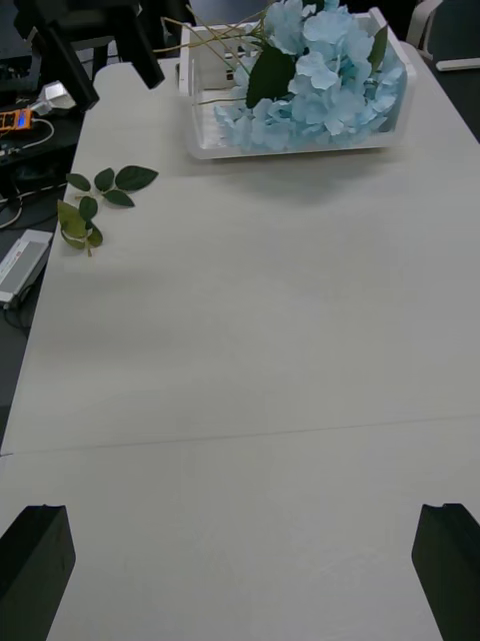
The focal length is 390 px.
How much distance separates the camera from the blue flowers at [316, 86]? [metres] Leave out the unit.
0.552

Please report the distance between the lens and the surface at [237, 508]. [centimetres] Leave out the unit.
39.3

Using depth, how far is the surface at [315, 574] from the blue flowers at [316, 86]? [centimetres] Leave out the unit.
60.0

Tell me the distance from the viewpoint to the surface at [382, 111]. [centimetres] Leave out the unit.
61.5

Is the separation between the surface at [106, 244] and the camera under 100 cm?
yes

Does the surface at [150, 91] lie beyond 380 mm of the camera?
yes

